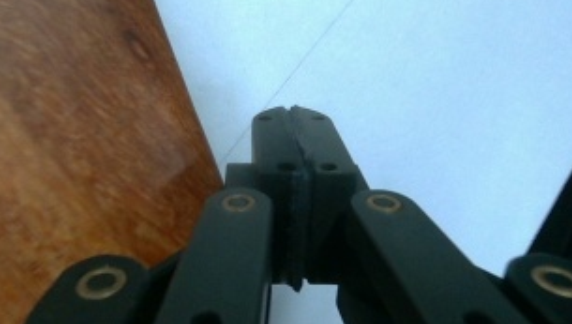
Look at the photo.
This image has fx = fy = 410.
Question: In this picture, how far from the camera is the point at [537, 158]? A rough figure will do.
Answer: 6 inches

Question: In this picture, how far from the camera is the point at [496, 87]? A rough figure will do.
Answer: 6 inches

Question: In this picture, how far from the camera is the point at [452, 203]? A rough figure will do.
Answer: 6 inches

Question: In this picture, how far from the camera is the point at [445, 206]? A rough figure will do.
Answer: 6 inches

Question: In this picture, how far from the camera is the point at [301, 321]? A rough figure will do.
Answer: 5 inches

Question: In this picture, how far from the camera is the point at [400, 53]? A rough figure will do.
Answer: 6 inches

